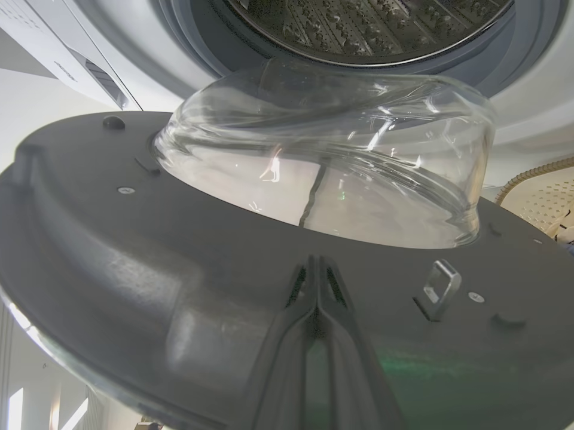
**Question:** Which of the spot at pixel <536, 19> and the spot at pixel <455, 52> is the camera farther from?
**Answer:** spot at pixel <455, 52>

**Question:** Determine whether the spot at pixel <504, 88> or the spot at pixel <550, 40> is closer to the camera.
**Answer:** spot at pixel <550, 40>

**Question:** depth of the spot at pixel <564, 187>
I need it in inches.
**Answer:** 15.7

